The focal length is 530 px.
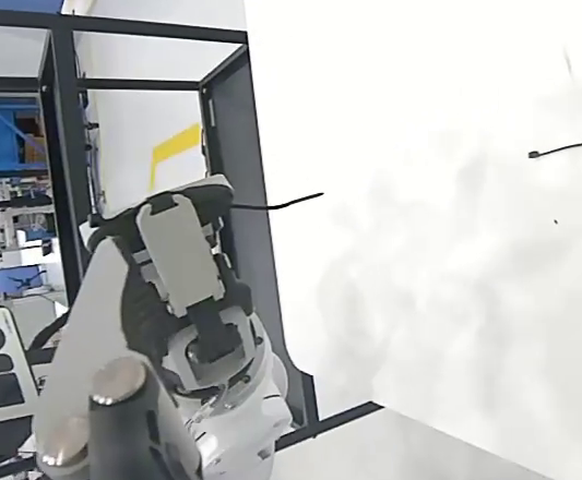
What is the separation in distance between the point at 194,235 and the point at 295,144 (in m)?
0.316

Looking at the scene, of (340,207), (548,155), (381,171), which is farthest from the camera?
(340,207)

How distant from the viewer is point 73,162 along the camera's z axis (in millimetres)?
934

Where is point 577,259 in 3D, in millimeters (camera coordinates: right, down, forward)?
(151, 17, 268)

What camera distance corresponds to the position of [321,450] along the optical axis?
149.3 centimetres

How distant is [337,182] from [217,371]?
0.752 ft

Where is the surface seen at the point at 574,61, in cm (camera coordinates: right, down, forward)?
(14.4, -8.9, 24.9)

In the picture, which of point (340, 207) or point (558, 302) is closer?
point (558, 302)

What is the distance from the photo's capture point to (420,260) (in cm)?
38.6

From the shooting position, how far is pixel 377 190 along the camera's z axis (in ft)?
1.381

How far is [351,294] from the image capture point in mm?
475

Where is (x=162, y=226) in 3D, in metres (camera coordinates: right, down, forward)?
(-0.050, -0.003, 0.216)

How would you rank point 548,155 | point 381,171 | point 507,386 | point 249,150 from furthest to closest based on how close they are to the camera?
point 249,150, point 381,171, point 507,386, point 548,155

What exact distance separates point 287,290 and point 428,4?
340 mm

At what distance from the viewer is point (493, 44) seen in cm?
29.7

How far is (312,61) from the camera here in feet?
1.582

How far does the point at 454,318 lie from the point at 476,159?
0.371ft

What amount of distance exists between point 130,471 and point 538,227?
263mm

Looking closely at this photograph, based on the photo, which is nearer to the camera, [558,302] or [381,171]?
[558,302]

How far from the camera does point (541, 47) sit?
26.7cm

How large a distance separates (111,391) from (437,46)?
314mm

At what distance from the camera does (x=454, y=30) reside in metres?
0.323

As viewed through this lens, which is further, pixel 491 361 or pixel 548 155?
pixel 491 361
